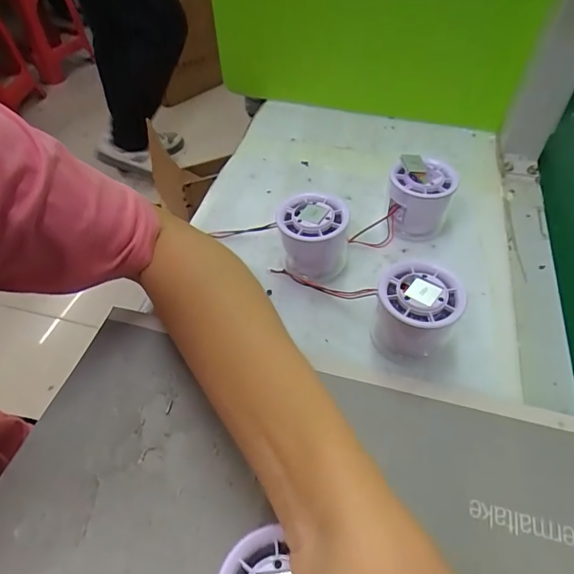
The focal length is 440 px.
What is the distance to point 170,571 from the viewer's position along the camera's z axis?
23.5cm

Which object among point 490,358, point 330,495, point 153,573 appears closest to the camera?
point 330,495

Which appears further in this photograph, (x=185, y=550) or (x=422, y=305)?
(x=422, y=305)

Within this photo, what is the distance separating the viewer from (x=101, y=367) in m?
0.321

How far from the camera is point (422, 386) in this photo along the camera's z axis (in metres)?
0.303

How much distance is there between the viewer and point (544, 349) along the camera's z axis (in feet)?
1.090

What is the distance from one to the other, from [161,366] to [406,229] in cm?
24.8

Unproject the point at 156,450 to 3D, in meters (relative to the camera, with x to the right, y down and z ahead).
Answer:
(-0.083, 0.104, 0.278)

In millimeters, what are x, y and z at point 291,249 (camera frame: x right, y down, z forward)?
(4, -33, 384)

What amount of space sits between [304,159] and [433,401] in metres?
0.304

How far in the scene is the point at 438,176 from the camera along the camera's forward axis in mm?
383

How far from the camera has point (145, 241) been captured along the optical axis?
0.985 ft

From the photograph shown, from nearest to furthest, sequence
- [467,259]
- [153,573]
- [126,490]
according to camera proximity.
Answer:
1. [153,573]
2. [126,490]
3. [467,259]

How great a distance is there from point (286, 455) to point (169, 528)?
0.119m

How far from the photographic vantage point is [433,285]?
30.0 cm

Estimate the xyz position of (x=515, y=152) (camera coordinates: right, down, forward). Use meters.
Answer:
(0.254, -0.150, 0.485)

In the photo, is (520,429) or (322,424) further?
(520,429)

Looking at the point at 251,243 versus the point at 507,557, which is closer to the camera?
the point at 507,557

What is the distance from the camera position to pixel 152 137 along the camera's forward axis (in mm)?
1230

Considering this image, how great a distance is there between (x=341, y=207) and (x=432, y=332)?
11.9 centimetres

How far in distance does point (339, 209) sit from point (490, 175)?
0.744 ft

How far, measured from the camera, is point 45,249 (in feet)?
0.852

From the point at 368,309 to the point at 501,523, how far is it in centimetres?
15.9
